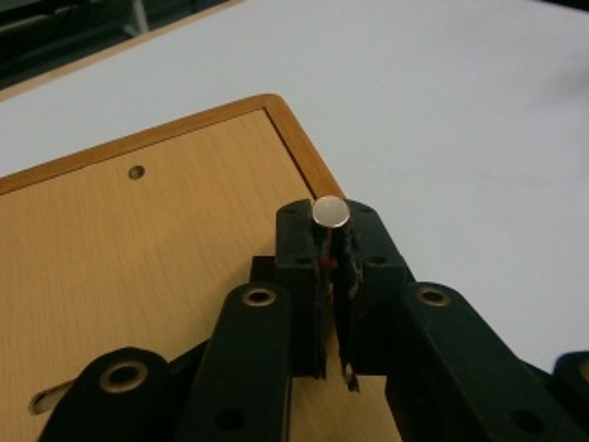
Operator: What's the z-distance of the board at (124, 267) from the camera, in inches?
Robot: 4.0 in
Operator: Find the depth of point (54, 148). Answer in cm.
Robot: 28.5 cm
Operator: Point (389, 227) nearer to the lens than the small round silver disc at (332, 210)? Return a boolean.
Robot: false
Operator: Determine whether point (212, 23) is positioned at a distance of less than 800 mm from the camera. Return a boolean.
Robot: true
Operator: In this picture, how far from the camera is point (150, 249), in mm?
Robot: 106 mm
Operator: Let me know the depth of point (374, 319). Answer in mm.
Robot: 76 mm
